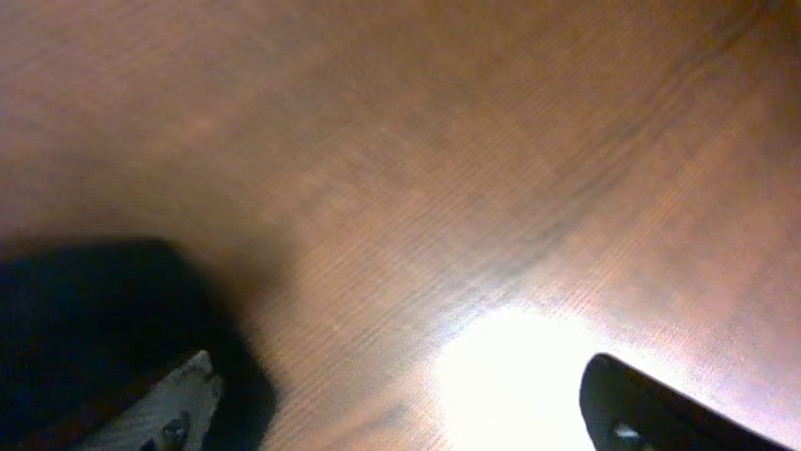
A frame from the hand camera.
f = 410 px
Measure the sideways offset of the cloth at (x=86, y=327) from the jaws.
[1] 10.5 centimetres to the left [2] 10.5 centimetres to the right
Answer: 1
I want to know how far the cloth at (x=86, y=327) is from the camera.
[1] 13.6 centimetres [2] 23.9 centimetres
Answer: 1
